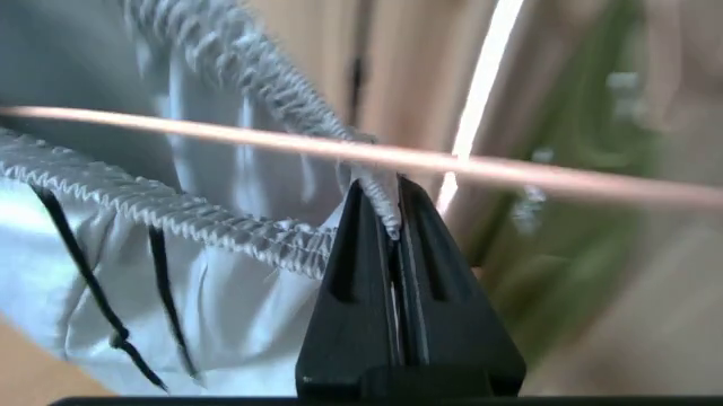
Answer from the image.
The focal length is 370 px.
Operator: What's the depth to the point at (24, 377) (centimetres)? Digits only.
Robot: 99.0
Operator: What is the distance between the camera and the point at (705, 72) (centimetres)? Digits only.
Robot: 46.8
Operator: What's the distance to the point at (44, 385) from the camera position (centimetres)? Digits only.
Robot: 98.0
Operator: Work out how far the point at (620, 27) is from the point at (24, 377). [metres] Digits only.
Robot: 1.529
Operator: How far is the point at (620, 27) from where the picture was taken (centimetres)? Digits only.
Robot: 50.2
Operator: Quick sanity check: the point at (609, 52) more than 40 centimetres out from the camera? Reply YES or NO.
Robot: YES
